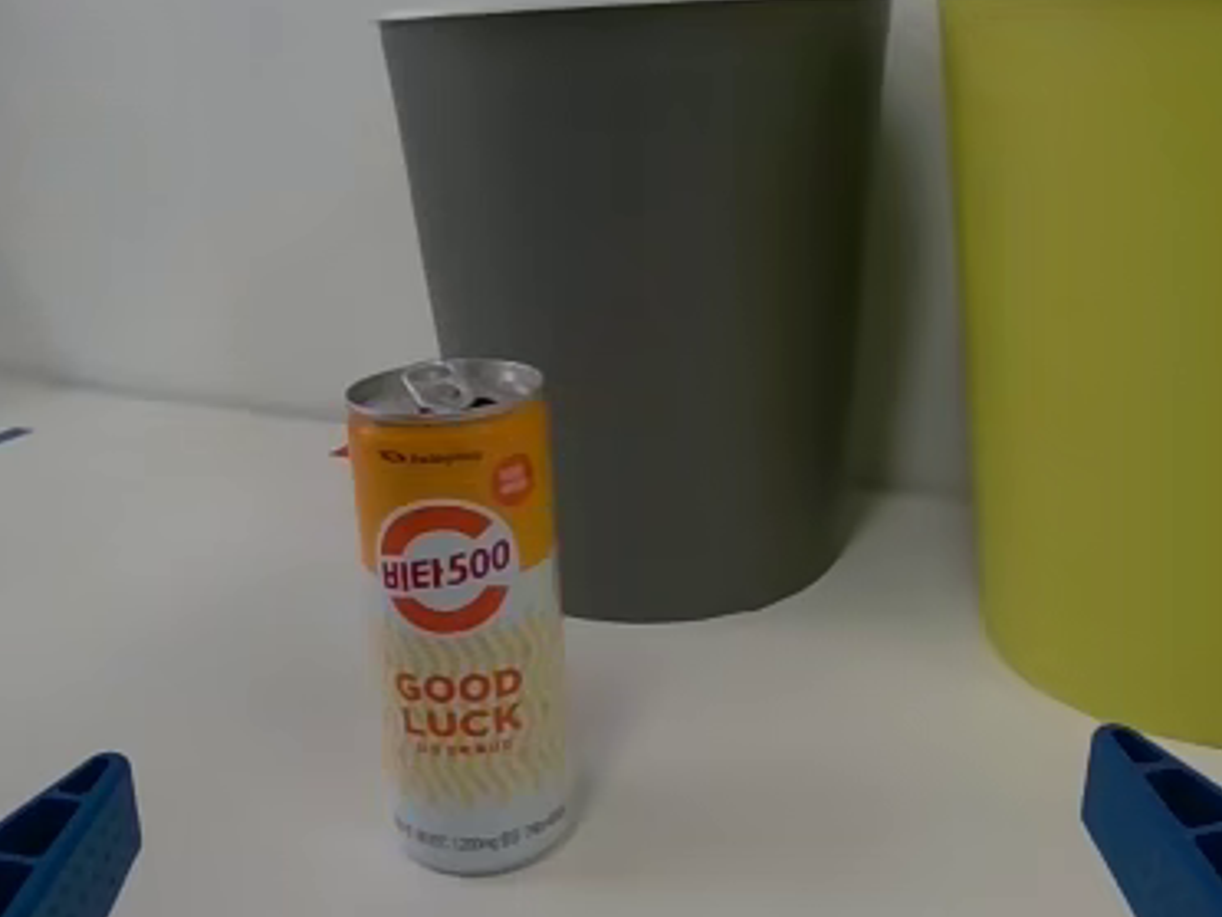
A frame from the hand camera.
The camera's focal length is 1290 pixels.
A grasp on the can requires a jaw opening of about 4.7 centimetres.
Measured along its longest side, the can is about 14.0 centimetres.
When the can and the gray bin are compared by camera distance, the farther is the gray bin.
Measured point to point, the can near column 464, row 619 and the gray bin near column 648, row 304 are 16.1 centimetres apart.
